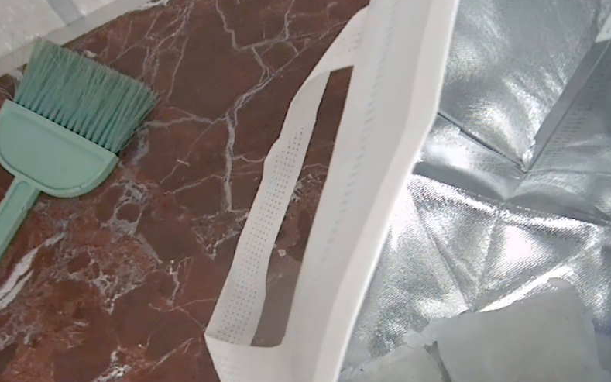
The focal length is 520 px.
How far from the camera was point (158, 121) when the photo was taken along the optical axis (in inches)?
17.87

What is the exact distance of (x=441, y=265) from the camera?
0.37 m

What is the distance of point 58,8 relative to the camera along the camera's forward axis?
509 millimetres

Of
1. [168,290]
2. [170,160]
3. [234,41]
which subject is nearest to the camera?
[168,290]

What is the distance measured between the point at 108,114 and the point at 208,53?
100 mm

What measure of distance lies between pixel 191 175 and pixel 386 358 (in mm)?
210

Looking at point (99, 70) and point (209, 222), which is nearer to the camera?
point (209, 222)

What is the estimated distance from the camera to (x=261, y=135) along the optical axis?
0.44 m

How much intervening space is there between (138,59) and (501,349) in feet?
1.23

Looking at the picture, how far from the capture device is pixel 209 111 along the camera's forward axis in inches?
17.75

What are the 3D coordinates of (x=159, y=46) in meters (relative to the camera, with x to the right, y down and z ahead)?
(-0.131, -0.120, 0.480)

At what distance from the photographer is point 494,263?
366mm

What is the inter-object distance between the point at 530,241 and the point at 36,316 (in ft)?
1.25

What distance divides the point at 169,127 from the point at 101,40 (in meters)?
0.11

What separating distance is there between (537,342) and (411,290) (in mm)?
87

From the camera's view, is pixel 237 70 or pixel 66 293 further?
pixel 237 70

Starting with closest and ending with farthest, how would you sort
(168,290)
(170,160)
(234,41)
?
(168,290) → (170,160) → (234,41)

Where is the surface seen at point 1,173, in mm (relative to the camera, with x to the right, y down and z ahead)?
(-265, -13, 455)

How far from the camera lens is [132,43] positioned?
0.48 m

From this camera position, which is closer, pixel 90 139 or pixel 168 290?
pixel 168 290

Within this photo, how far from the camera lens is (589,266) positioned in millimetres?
352

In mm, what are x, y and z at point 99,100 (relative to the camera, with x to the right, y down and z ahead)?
(-177, -71, 455)

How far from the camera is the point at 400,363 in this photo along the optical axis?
0.33 meters
